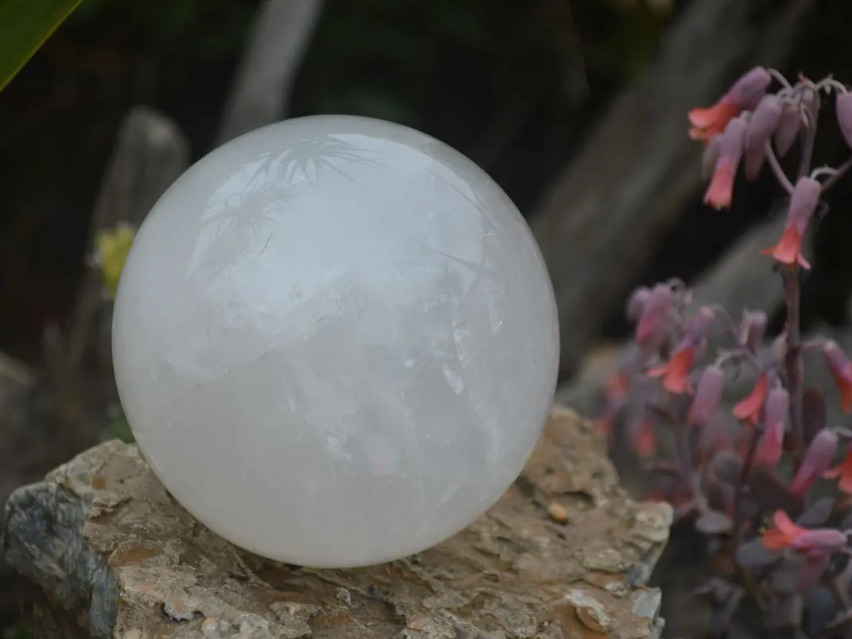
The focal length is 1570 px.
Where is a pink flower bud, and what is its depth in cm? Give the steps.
Position in the image: (725, 165)
Opposite edges: (715, 208), (739, 118)
Span in pixels = sqrt((739 - 715)^2 + (208 - 118)^2) = 93 px
Actual span ≈ 2.2 cm
Depth = focal length * actual span / span in pixels = 1570 * 2.2 / 93 = 37.1 cm
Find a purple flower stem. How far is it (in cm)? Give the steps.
Position in the image: (793, 359)
Opposite edges: (791, 267), (798, 465)
Span in pixels = sqrt((798 - 791)^2 + (465 - 267)^2) = 198 px
Actual span ≈ 4.9 cm
Depth = focal length * actual span / span in pixels = 1570 * 4.9 / 198 = 38.9 cm
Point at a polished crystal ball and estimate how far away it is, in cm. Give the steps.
Position in the image: (335, 341)
Opposite edges: (293, 119), (377, 559)
Span in pixels = sqrt((377 - 293)^2 + (559 - 119)^2) = 448 px
Actual span ≈ 9.4 cm
Depth = focal length * actual span / span in pixels = 1570 * 9.4 / 448 = 32.9 cm
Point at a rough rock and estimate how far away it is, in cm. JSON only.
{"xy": [370, 621], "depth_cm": 34.8}
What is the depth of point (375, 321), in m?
0.319
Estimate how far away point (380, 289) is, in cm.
32.1
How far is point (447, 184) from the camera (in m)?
0.339
